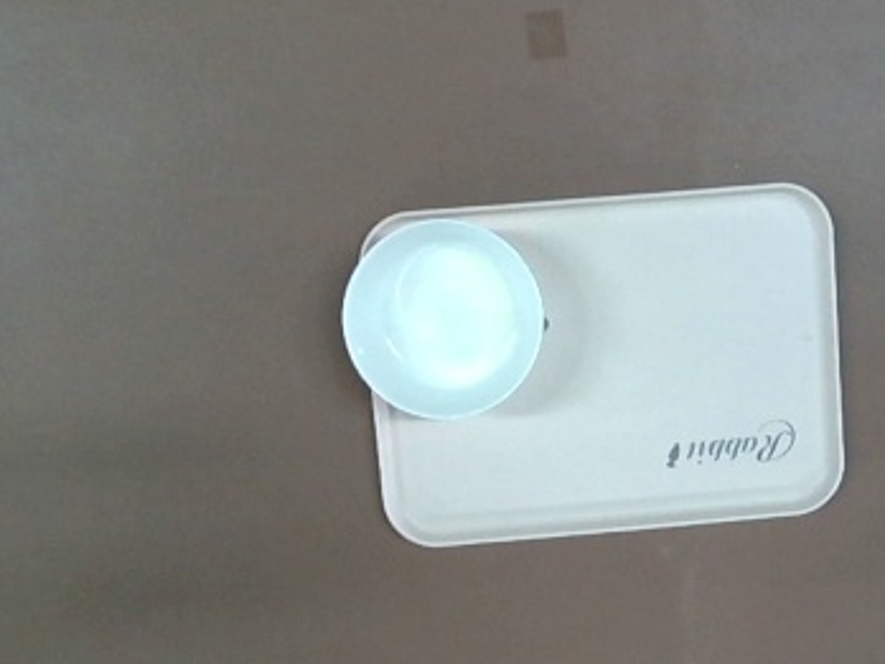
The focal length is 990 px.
[INFO] the white bowl at pixel <446, 309> width, estimated: 0.120 metres
[INFO] lens-to-white bowl at pixel <446, 309> distance: 0.622 metres
